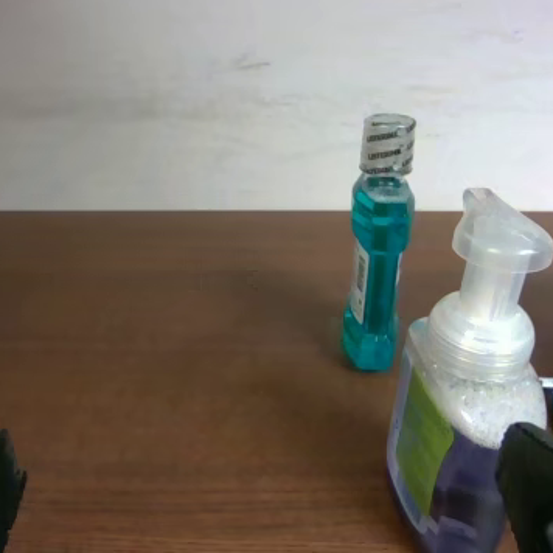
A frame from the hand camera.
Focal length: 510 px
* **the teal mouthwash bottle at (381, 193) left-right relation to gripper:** right
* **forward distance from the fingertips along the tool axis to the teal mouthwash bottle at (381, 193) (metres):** 0.23
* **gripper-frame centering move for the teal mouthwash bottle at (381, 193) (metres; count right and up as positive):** 0.07, -0.02
